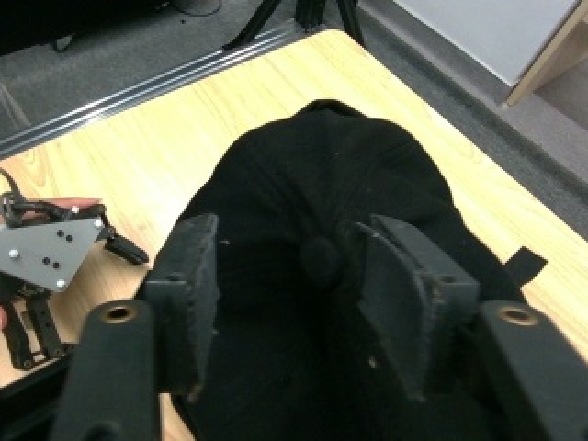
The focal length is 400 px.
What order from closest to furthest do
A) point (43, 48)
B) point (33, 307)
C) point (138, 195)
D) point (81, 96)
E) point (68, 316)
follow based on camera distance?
point (33, 307), point (68, 316), point (138, 195), point (81, 96), point (43, 48)

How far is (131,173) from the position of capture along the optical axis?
17.38 inches

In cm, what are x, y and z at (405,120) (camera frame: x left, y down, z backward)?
(-14.2, -13.0, -53.2)

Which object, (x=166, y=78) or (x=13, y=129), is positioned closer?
(x=13, y=129)

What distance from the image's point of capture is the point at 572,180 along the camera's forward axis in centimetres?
133.2

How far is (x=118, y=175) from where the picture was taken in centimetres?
43.8

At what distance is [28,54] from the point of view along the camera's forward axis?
1333mm

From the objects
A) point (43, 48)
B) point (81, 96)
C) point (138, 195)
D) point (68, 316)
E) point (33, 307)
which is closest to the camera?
point (33, 307)

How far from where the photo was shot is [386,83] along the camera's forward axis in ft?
1.85

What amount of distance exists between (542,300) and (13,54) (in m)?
1.68

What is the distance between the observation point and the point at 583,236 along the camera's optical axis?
48.41 inches

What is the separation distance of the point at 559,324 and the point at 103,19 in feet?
4.99

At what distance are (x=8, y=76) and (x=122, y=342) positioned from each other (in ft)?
5.32

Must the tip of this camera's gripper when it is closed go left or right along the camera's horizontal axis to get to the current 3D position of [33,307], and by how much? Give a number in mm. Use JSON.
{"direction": "left", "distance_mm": 200}

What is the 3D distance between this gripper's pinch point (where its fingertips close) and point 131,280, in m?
0.31

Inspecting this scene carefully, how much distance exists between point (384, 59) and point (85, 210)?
1470mm

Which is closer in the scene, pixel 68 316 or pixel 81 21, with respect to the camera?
pixel 68 316

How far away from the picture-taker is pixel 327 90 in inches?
21.45

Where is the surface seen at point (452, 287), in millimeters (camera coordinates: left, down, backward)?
(-27, 12, -72)

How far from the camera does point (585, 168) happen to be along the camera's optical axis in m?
1.35

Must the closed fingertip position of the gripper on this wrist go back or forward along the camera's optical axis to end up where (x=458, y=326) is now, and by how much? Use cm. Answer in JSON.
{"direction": "back", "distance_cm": 3.9}

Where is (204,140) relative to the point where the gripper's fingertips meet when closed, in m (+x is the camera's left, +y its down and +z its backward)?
(0.107, -0.104, -0.365)

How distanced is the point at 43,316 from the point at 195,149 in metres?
0.25

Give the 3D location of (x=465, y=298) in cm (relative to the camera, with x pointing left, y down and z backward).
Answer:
(-3.0, 1.4, -7.3)

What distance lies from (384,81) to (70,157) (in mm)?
421

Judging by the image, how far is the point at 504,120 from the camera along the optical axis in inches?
56.26

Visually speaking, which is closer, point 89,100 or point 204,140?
point 204,140
